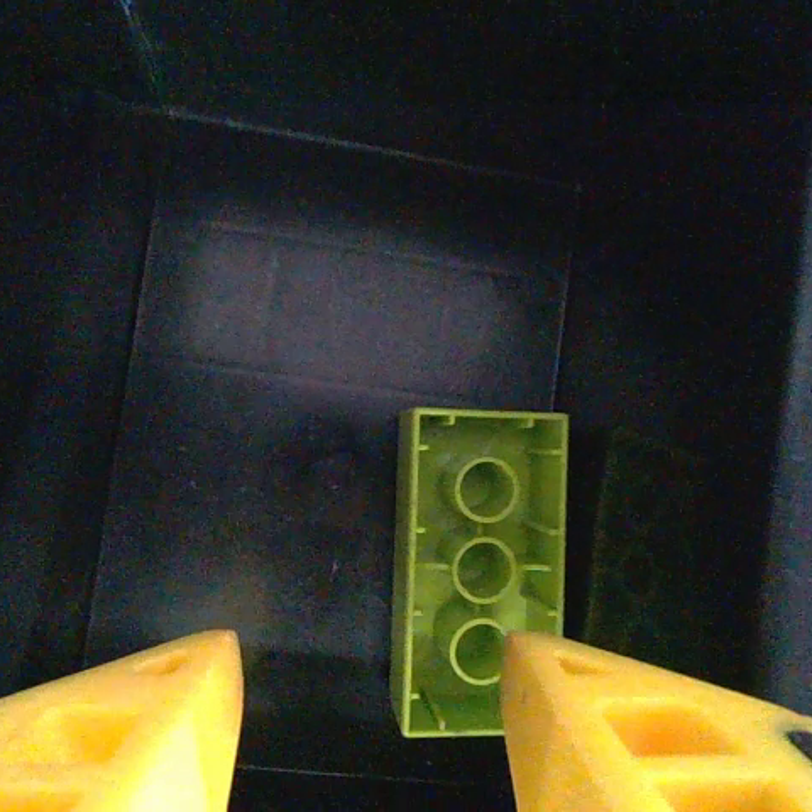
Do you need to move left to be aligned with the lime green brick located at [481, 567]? No.
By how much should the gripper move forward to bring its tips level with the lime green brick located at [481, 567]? About 4 centimetres along the axis.
